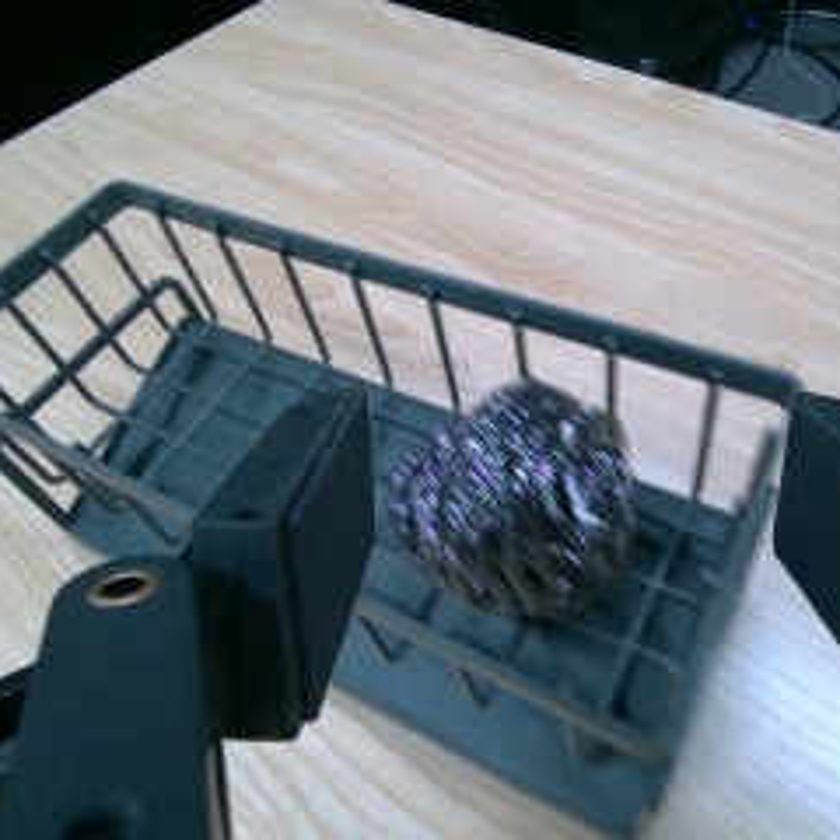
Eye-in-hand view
(1) I'd like to know the width of the shiny metal scrub ball.
Solution: 0.056 metres.
